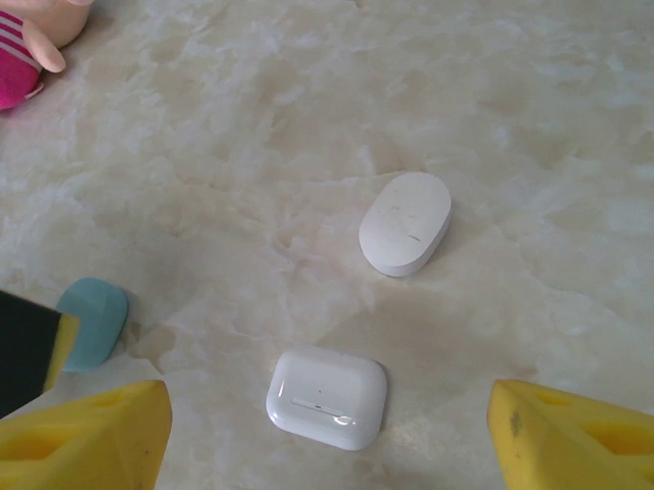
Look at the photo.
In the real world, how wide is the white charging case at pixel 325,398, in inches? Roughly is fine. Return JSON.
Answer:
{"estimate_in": 2}
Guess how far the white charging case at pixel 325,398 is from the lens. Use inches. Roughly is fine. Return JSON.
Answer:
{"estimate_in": 8}
